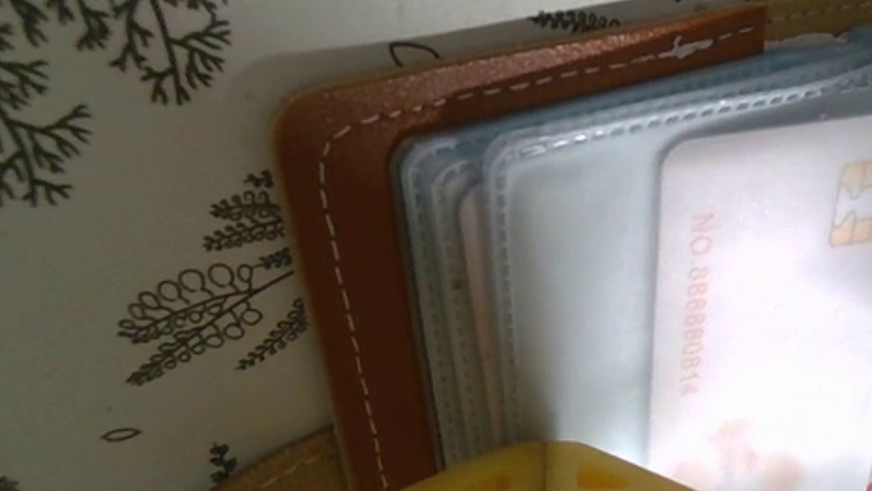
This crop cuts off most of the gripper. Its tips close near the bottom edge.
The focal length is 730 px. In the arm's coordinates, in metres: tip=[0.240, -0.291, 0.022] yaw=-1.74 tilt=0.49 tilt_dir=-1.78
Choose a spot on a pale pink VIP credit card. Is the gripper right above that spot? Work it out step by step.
Pale pink VIP credit card: pixel (797, 231)
Spot straight below the gripper: (508, 430)
Error right in the picture ≈ 0.032 m
Error up in the picture ≈ 0.030 m
Picture right, in the arm's axes = (cos(yaw), sin(yaw)) = (cos(-1.74), sin(-1.74)) = (-0.168, -0.986)
Picture up, in the arm's axes = (-sin(yaw), cos(yaw)) = (0.986, -0.168)
Move = error right × picture right + error up × picture up = 0.032 × (-0.168, -0.986) + 0.030 × (0.986, -0.168) = (0.024, -0.037) m
Goal = tip + move = (0.240, -0.291) + (0.024, -0.037) = (0.264, -0.328) m
Length of the move = √(0.024² + (-0.037)²) = 0.044 m
Lined up (within 0.02 m)? 0.044 ≥ 0.02, so no
